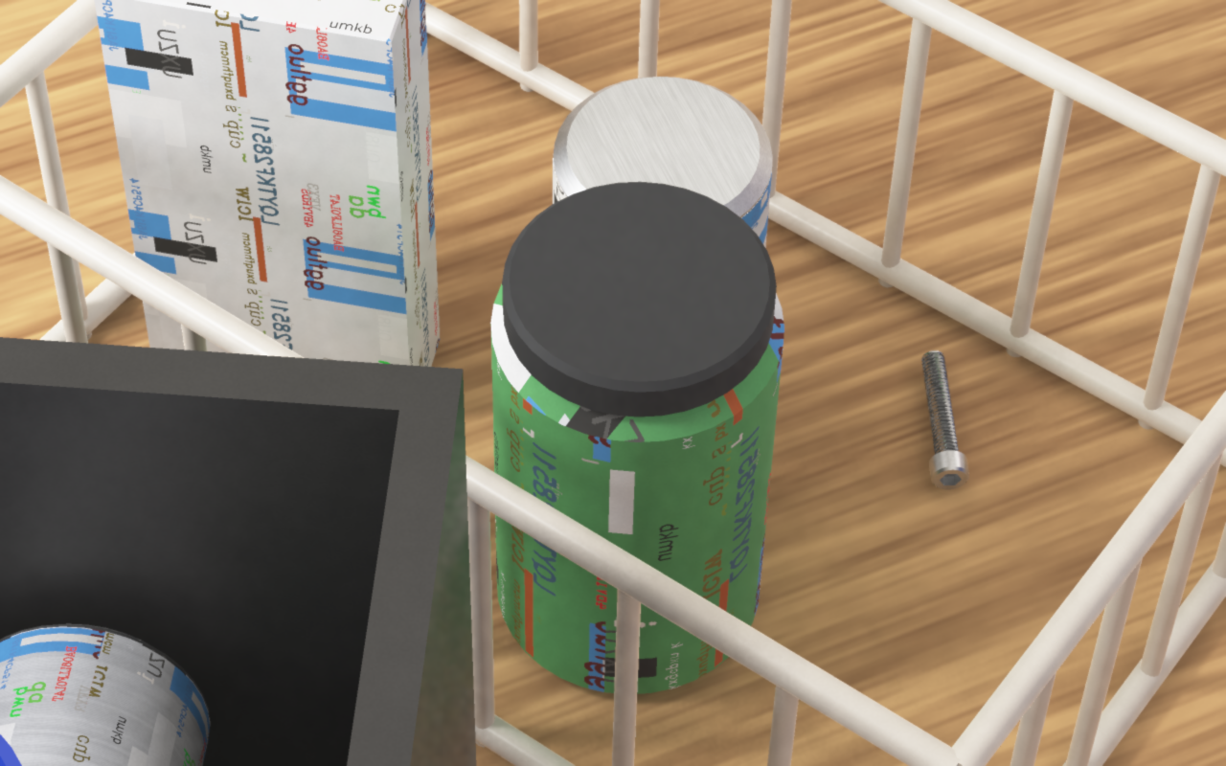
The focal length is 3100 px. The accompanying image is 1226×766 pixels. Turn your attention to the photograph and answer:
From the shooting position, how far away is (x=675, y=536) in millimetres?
885

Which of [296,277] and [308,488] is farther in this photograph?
[296,277]

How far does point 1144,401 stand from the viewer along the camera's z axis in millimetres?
1014

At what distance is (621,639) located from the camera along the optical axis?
0.84 m

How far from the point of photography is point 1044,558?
0.99m

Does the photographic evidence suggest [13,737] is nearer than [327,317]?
Yes

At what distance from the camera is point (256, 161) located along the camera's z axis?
0.93 m

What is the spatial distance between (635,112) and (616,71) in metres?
0.18

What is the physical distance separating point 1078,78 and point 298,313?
0.835 ft

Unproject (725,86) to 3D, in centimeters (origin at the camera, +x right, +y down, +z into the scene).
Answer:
(4.0, -10.6, 111.4)

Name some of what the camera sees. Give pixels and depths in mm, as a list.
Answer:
- jar (635, 417): 846 mm

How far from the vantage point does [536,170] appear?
1087 mm

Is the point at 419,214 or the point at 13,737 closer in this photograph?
the point at 13,737

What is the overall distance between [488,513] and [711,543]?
7.8 cm

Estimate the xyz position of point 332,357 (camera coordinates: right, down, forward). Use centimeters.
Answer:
(-9.0, -0.8, 99.7)

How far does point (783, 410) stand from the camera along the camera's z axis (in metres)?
1.02

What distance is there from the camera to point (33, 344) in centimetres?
75.4

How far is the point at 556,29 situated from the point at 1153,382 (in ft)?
0.87
